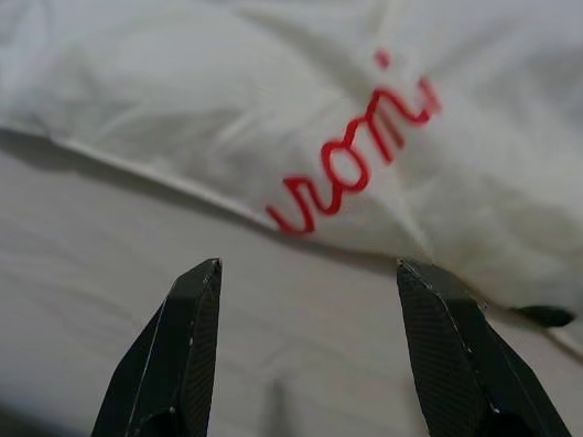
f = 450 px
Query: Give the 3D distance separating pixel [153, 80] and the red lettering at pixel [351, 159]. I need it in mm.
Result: 81 mm.
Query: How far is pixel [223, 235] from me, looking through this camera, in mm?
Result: 198 mm.
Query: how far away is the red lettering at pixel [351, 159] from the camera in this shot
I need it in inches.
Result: 6.4 in.
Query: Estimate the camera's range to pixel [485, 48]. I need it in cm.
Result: 16.3 cm.
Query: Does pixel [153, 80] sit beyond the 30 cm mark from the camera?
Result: No.
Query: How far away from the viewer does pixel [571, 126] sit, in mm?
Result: 160 mm.
